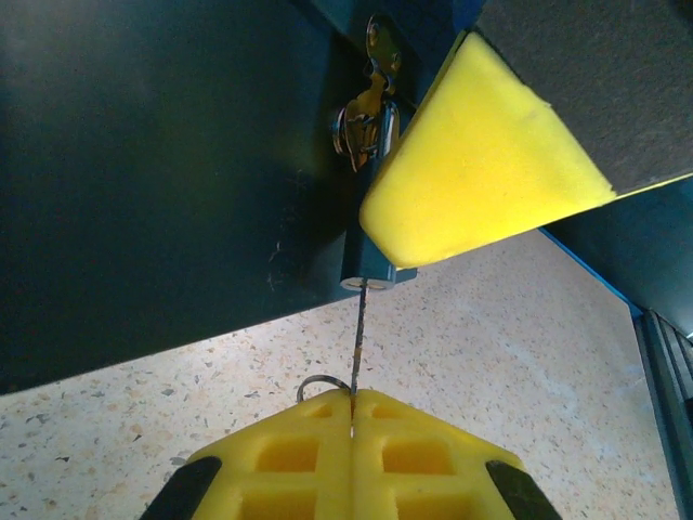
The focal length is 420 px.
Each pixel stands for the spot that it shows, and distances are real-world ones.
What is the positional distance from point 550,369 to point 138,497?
0.31 m

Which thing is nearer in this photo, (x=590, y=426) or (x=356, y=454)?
(x=356, y=454)

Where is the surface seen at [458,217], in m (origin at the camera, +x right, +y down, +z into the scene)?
(0.020, -0.007, 0.075)

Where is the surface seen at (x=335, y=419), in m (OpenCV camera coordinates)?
(-0.002, 0.029, 0.076)

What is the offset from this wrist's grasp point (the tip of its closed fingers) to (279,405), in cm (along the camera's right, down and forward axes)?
(-3.0, 2.9, 9.0)

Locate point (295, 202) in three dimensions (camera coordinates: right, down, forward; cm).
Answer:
(-1.0, -1.1, 8.3)

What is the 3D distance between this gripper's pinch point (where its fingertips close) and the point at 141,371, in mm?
106

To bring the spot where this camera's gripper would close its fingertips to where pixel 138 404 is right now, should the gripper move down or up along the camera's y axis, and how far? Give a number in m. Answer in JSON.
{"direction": "down", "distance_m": 0.018}

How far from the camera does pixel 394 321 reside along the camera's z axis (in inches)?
10.64

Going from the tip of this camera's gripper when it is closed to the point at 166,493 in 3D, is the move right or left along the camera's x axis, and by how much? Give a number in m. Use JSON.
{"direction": "left", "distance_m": 0.025}

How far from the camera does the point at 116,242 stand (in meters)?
0.05

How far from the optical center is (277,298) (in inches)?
3.34

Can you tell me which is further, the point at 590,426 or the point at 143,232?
the point at 590,426

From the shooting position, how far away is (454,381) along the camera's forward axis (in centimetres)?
25.9

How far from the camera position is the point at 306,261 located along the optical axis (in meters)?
0.09

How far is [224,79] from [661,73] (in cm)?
6.3

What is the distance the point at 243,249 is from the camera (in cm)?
7.4

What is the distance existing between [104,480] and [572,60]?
0.16 meters

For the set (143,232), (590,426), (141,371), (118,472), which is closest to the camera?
(143,232)

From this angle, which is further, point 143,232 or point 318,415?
point 318,415

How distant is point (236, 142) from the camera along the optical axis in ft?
0.22

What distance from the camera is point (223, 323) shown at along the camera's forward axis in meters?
0.07

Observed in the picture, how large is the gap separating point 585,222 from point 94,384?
674 millimetres

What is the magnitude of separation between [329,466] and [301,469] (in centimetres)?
1.2

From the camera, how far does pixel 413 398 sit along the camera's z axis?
23.0 centimetres

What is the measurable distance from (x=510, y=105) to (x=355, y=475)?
0.06 meters

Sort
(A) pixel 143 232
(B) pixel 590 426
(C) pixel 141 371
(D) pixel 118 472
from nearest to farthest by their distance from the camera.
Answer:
(A) pixel 143 232 < (D) pixel 118 472 < (C) pixel 141 371 < (B) pixel 590 426
